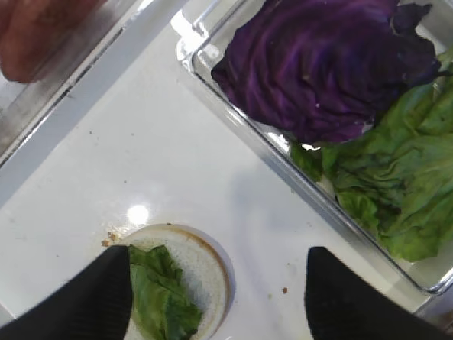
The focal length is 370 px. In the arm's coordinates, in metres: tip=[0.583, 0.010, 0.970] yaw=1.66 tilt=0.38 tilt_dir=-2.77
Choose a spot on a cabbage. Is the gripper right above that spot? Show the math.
Cabbage: pixel (312, 69)
Where the gripper would land: (238, 216)
Error right in the picture: about 0.042 m
Error up in the picture: about 0.088 m
Picture right, in the arm's axes = (cos(yaw), sin(yaw)) = (cos(1.66), sin(1.66)) = (-0.089, 0.996)
Picture up, in the arm's axes = (-sin(yaw), cos(yaw)) = (-0.996, -0.089)
Move = error right * picture right + error up * picture up = 0.042 * (-0.089, 0.996) + 0.088 * (-0.996, -0.089) = (-0.091, 0.034) m
Goal = tip + move = (0.583, 0.010) + (-0.091, 0.034) = (0.492, 0.044) m
Distance to move = sqrt((-0.091)^2 + 0.034^2) = 0.097 m
Lined up (within 0.02 m)? 0.097 >= 0.02, so no
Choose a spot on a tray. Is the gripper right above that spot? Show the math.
Tray: pixel (214, 19)
Where the gripper would land: (238, 216)
Error right in the picture: about -0.018 m
Error up in the picture: about 0.134 m
Picture right, in the arm's axes = (cos(yaw), sin(yaw)) = (cos(1.66), sin(1.66)) = (-0.089, 0.996)
Picture up, in the arm's axes = (-sin(yaw), cos(yaw)) = (-0.996, -0.089)
Move = error right * picture right + error up * picture up = -0.018 * (-0.089, 0.996) + 0.134 * (-0.996, -0.089) = (-0.132, -0.030) m
Goal = tip + move = (0.583, 0.010) + (-0.132, -0.030) = (0.451, -0.020) m
Distance to move = sqrt((-0.132)^2 + (-0.030)^2) = 0.135 m
Lined up (within 0.02 m)? 0.135 >= 0.02, so no
